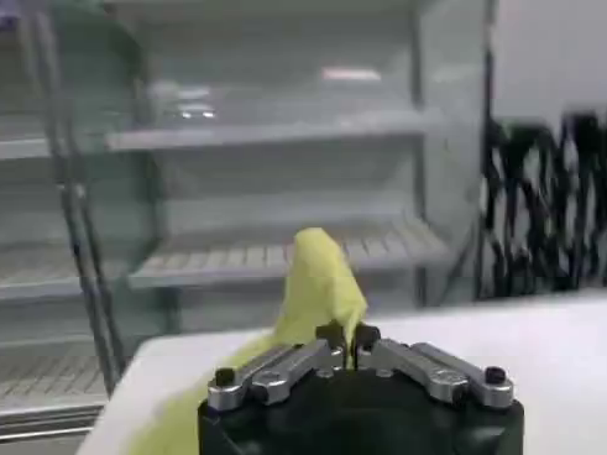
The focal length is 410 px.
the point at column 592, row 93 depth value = 163.9 centimetres.
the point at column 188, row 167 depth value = 139.9 centimetres.
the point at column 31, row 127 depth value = 135.5 centimetres.
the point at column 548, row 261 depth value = 123.8 centimetres.
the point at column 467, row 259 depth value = 105.9 centimetres.
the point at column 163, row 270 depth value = 112.9 centimetres.
